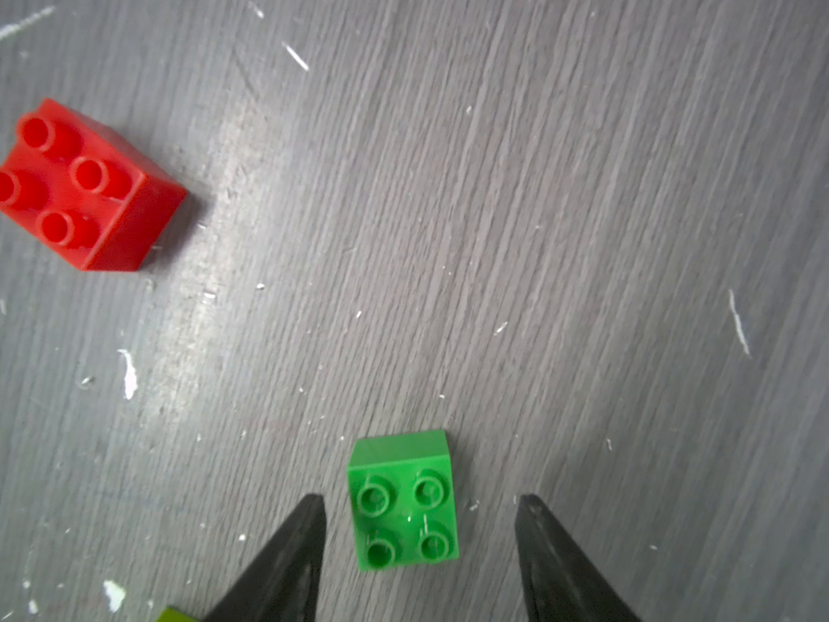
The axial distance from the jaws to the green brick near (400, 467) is 13 millimetres.
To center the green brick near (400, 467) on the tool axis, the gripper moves 11 millimetres to the left and 0 millimetres up.
